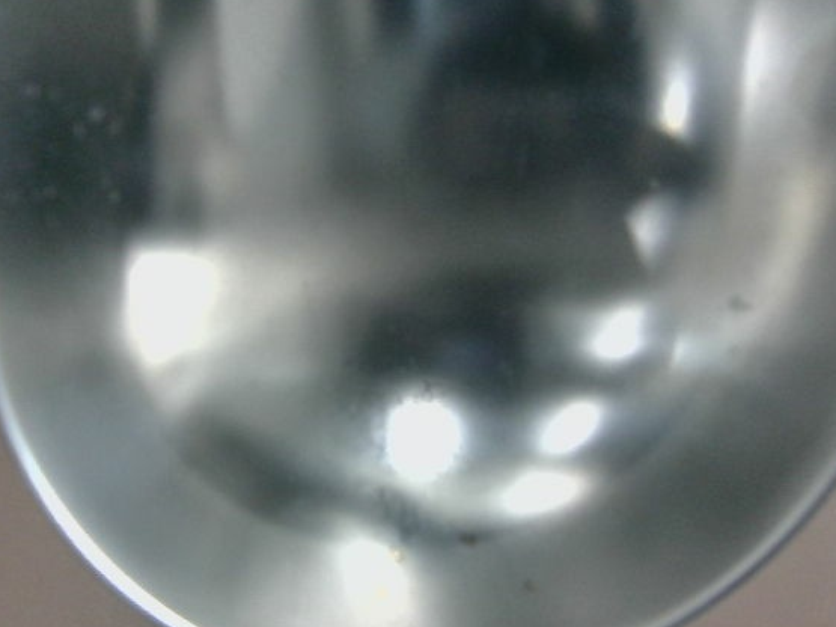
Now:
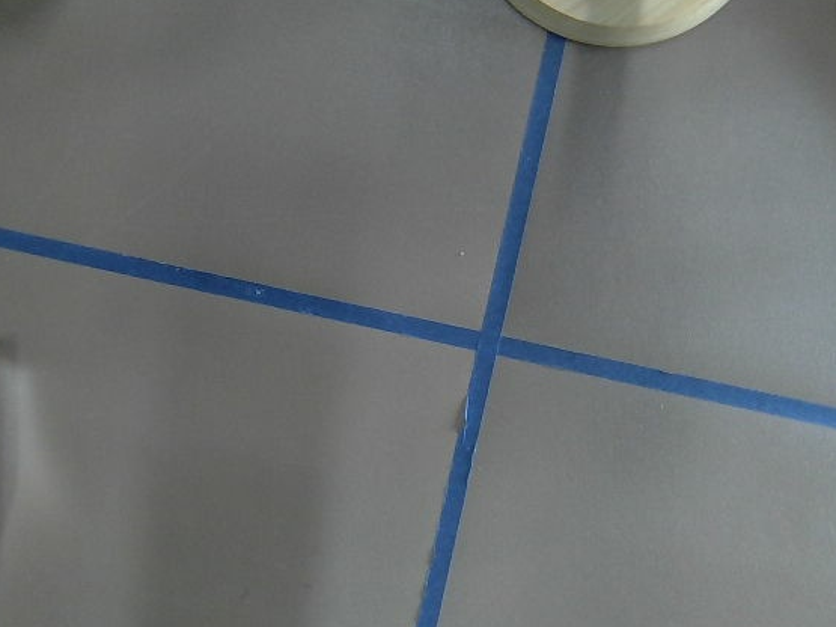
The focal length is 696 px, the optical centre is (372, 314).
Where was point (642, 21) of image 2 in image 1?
out of view
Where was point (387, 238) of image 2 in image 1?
out of view
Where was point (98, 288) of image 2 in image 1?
out of view
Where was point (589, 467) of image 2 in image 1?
out of view
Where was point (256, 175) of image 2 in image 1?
out of view
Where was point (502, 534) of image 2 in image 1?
out of view
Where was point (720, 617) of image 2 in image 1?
out of view
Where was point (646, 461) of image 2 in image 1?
out of view
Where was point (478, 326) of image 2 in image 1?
out of view
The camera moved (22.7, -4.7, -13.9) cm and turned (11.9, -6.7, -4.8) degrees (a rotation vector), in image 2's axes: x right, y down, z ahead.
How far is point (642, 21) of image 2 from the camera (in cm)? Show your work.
Same point in image 1: out of view, so can't triangulate
Depth by eye ~ 34.0 cm
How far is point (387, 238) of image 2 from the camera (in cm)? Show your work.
Same point in image 1: out of view, so can't triangulate
Depth by eye ~ 35.3 cm
